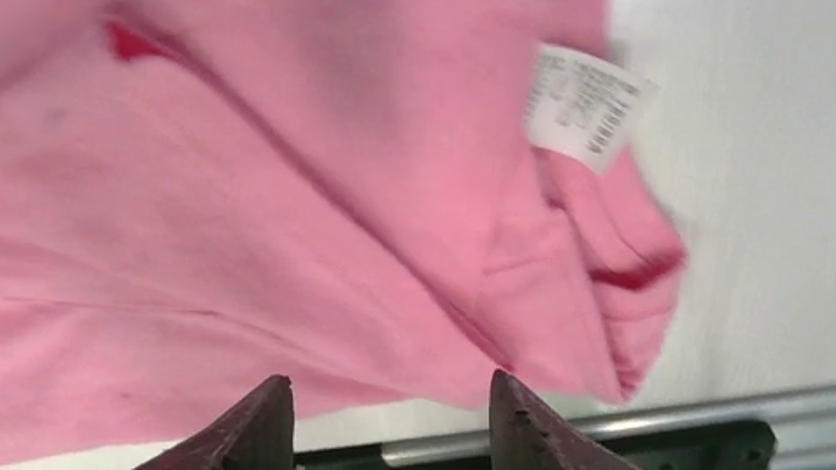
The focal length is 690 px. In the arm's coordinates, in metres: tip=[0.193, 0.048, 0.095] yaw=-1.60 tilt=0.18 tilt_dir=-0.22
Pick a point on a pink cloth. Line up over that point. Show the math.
Pink cloth: pixel (104, 235)
Going straight down, the gripper lands at: (387, 186)
Error right in the picture ≈ -0.090 m
Error up in the picture ≈ -0.016 m
Picture right, in the arm's axes = (cos(yaw), sin(yaw)) = (cos(-1.60), sin(-1.60)) = (-0.029, -1.000)
Picture up, in the arm's axes = (-sin(yaw), cos(yaw)) = (1.000, -0.029)
Move = error right × picture right + error up × picture up = -0.090 × (-0.029, -1.000) + (-0.016) × (1.000, -0.029) = (-0.013, 0.090) m
Goal = tip + move = (0.193, 0.048) + (-0.013, 0.090) = (0.180, 0.138) m
Length of the move = √((-0.013)² + 0.090²) = 0.091 m
Lined up already (within 0.02 m)? 0.091 ≥ 0.02, so no
